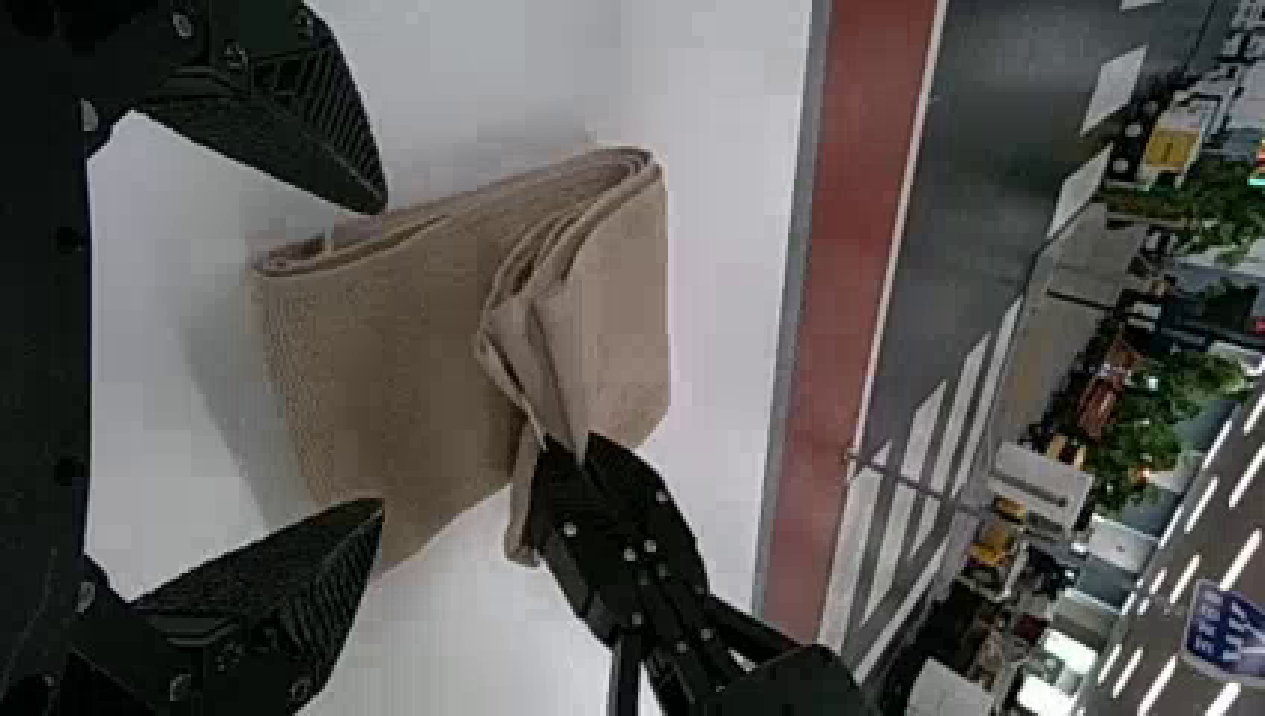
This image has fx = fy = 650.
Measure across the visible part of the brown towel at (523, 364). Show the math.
Real span ≈ 21.1 cm
Opposite edges: (292, 434), (667, 321)
Span in the image = √((667 − 292)² + (434 − 321)²) = 392 px
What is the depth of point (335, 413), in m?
0.28
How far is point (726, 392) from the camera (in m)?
0.58
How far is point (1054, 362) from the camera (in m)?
7.73
